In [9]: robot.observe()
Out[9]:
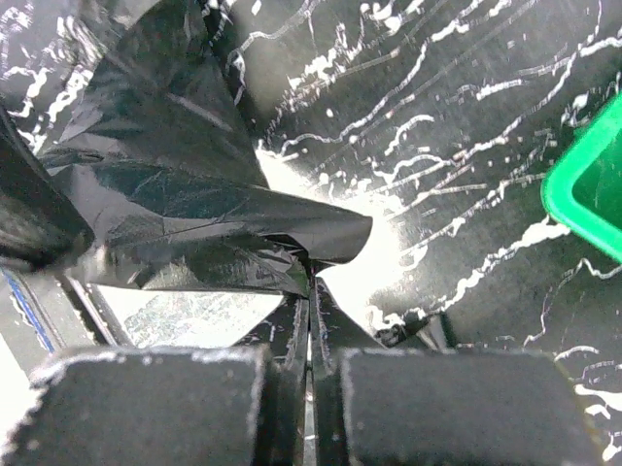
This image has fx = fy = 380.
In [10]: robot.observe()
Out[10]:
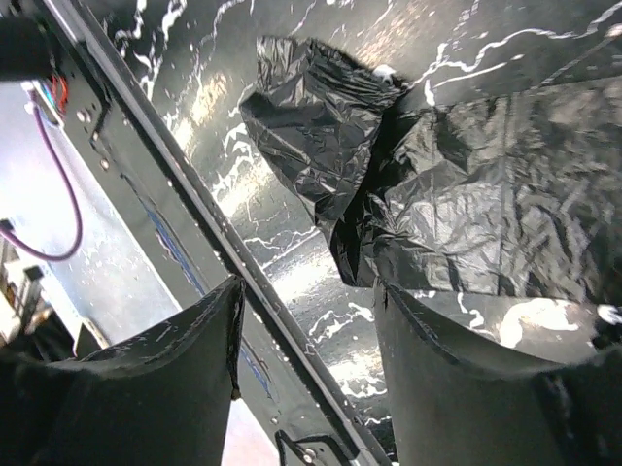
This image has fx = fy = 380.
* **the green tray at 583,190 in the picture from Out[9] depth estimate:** 9 in
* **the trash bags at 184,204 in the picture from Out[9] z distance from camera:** 5 in
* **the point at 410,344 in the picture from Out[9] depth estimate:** 11 in
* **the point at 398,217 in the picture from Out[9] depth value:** 11 in
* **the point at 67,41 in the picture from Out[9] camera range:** 14 in
